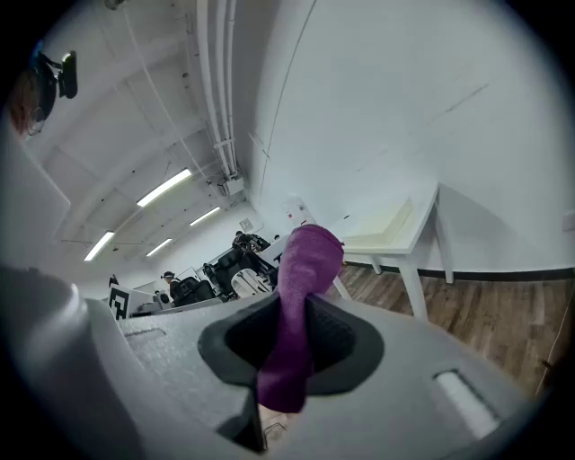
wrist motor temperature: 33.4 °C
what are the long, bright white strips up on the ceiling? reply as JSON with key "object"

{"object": "ceiling lights"}

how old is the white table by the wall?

I can't tell the table's age from the photo.

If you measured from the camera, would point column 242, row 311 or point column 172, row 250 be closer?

point column 242, row 311

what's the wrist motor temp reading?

The wrist motor temperature reads 33.4 °C.

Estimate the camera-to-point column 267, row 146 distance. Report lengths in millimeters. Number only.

1999

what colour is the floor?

The floor is brown.

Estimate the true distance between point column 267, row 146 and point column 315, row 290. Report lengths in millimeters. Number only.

2360

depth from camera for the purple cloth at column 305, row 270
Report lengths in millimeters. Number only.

108

